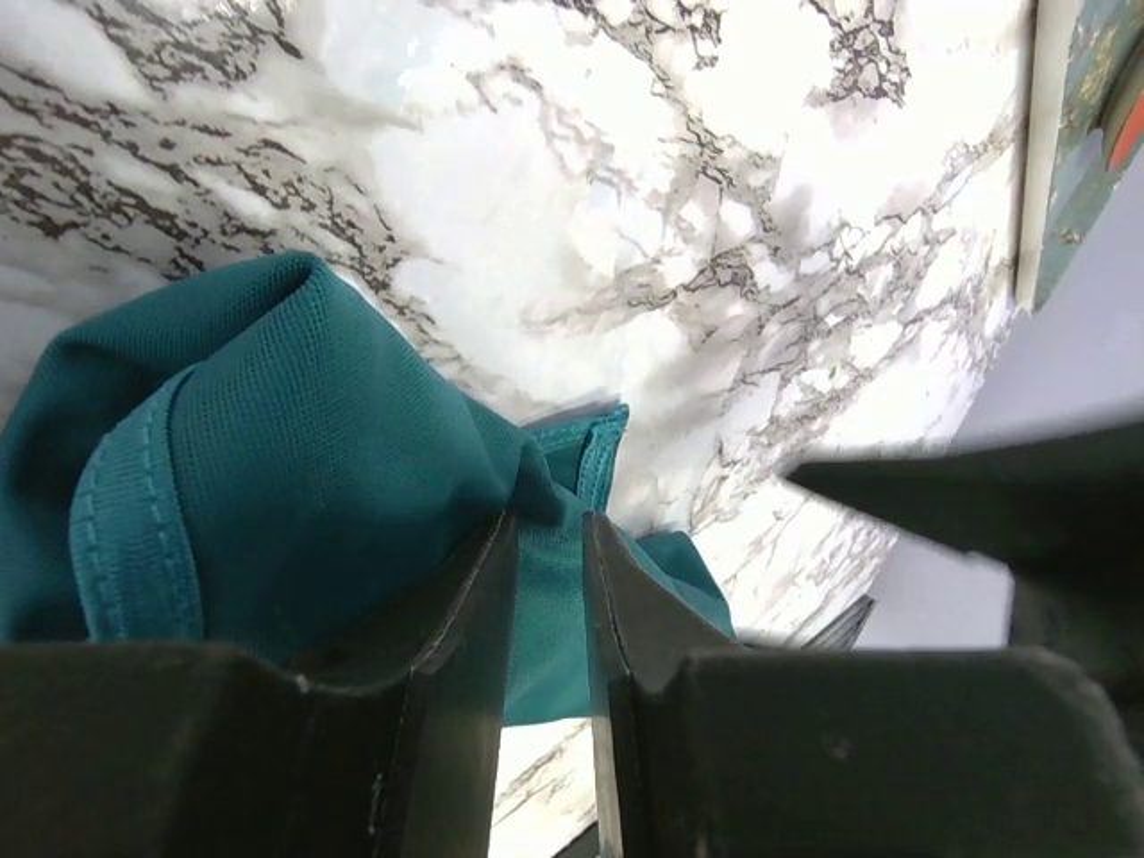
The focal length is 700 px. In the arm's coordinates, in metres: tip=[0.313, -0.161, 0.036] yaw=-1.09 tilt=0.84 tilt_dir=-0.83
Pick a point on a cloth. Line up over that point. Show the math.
Cloth: at (269, 447)
Spot straight below the gripper: (532, 515)
Gap right in the image ≈ -0.048 m
Gap up in the image ≈ 0.050 m
Image right, in the arm's axes = (cos(yaw), sin(yaw)) = (cos(-1.09), sin(-1.09)) = (0.462, -0.887)
Image up, in the arm's axes = (-sin(yaw), cos(yaw)) = (0.887, 0.462)
Move = gap right · image right + gap up · image up = -0.048 · (0.462, -0.887) + 0.050 · (0.887, 0.462) = (0.022, 0.066) m
Goal = tip + move = (0.313, -0.161) + (0.022, 0.066) = (0.335, -0.095) m
Length of the move = √(0.022² + 0.066²) = 0.070 m
Lined up already (within 0.02 m)? 0.070 ≥ 0.02, so no
